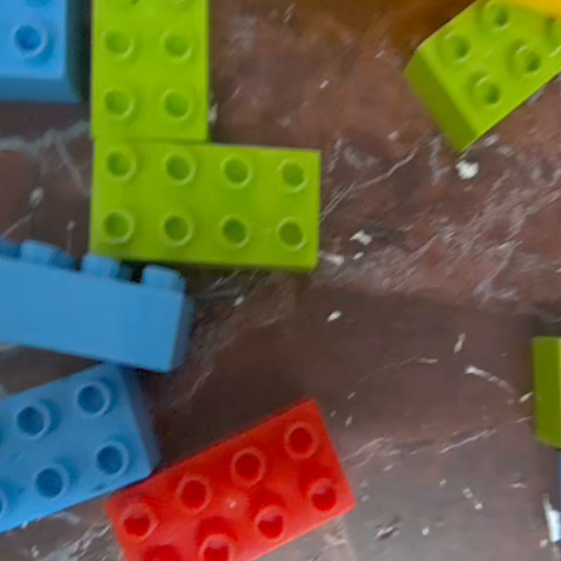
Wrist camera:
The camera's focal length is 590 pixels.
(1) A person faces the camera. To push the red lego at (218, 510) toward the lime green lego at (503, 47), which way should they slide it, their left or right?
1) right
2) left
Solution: 2
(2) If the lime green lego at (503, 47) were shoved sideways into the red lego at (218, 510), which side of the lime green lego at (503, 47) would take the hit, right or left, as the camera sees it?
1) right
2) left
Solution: 2
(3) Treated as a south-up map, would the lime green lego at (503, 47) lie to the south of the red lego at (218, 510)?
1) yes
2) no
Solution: 1
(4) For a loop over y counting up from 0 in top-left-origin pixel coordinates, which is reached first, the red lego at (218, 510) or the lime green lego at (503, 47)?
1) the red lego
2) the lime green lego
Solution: 2
